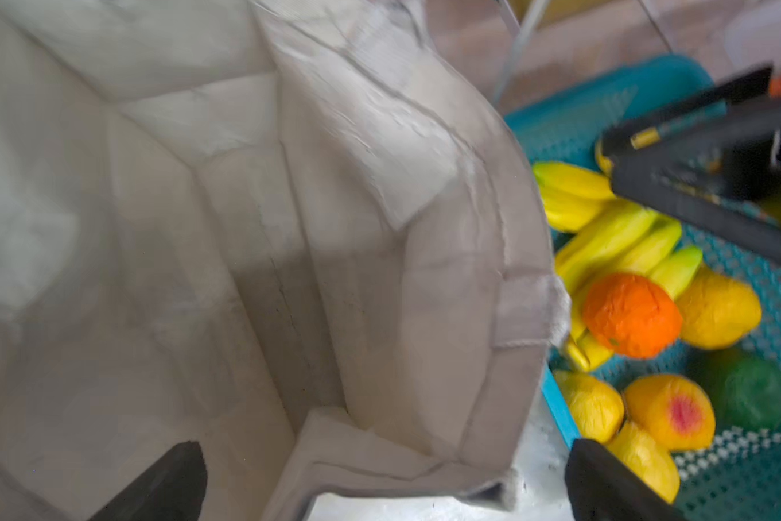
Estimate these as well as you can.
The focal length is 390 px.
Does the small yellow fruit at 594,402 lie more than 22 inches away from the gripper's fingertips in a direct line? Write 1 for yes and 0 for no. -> 0
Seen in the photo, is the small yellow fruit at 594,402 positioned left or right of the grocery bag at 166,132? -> Right.
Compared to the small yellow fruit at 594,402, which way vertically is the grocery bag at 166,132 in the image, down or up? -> Up.
